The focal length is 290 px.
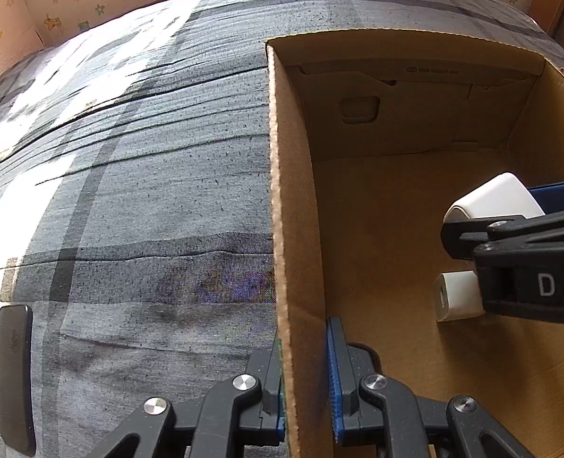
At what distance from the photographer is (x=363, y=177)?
0.23 meters

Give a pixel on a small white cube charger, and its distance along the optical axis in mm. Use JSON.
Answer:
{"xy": [458, 303], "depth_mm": 142}

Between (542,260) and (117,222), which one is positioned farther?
(117,222)

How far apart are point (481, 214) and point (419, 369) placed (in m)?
0.10

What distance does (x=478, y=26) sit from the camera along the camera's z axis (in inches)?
15.99

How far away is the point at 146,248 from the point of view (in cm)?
22.1

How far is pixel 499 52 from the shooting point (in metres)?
0.14

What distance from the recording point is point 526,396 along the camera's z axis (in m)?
0.12

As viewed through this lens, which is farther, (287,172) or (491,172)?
(491,172)

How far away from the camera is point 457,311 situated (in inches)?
5.60

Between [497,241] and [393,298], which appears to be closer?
[497,241]

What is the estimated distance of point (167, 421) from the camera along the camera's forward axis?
60 mm

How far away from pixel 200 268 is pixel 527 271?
0.19m

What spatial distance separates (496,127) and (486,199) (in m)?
0.14

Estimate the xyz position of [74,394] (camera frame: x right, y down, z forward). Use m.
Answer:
(-0.172, 0.126, 0.163)

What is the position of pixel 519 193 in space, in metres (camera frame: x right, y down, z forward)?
(0.120, -0.021, 0.114)

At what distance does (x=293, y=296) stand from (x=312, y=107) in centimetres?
15.2

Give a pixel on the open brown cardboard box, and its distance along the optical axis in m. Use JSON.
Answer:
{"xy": [293, 218], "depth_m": 0.104}

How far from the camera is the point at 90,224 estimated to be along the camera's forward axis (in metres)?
0.24
